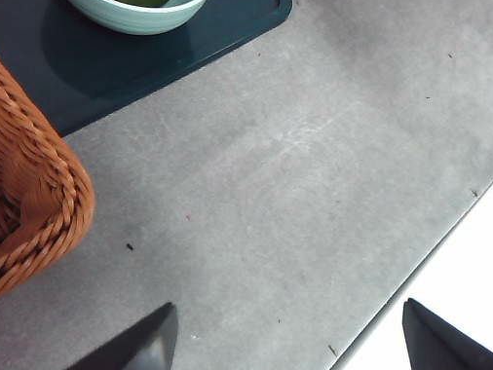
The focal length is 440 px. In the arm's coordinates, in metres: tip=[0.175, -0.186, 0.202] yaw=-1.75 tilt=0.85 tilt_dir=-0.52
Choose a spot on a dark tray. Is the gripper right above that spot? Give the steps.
Dark tray: pixel (82, 70)
Going straight down, the gripper lands at: (192, 368)
Error right in the picture ≈ -0.094 m
Error up in the picture ≈ 0.189 m
Picture right, in the arm's axes = (cos(yaw), sin(yaw)) = (cos(-1.75), sin(-1.75)) = (-0.178, -0.984)
Picture up, in the arm's axes = (-sin(yaw), cos(yaw)) = (0.984, -0.178)
Move = error right × picture right + error up × picture up = -0.094 × (-0.178, -0.984) + 0.189 × (0.984, -0.178) = (0.203, 0.059) m
New position = tip + move = (0.175, -0.186) + (0.203, 0.059) = (0.378, -0.127) m
Distance to move = √(0.203² + 0.059²) = 0.211 m
Lined up (within 0.02 m)? 0.211 ≥ 0.02, so no
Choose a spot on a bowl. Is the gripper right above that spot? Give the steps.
Bowl: pixel (127, 18)
Going straight down, the gripper lands at: (192, 368)
Error right in the picture ≈ -0.069 m
Error up in the picture ≈ 0.208 m
Picture right, in the arm's axes = (cos(yaw), sin(yaw)) = (cos(-1.75), sin(-1.75)) = (-0.178, -0.984)
Picture up, in the arm's axes = (-sin(yaw), cos(yaw)) = (0.984, -0.178)
Move = error right × picture right + error up × picture up = -0.069 × (-0.178, -0.984) + 0.208 × (0.984, -0.178) = (0.217, 0.031) m
New position = tip + move = (0.175, -0.186) + (0.217, 0.031) = (0.392, -0.155) m
Distance to move = √(0.217² + 0.031²) = 0.219 m
Lined up (within 0.02 m)? 0.219 ≥ 0.02, so no
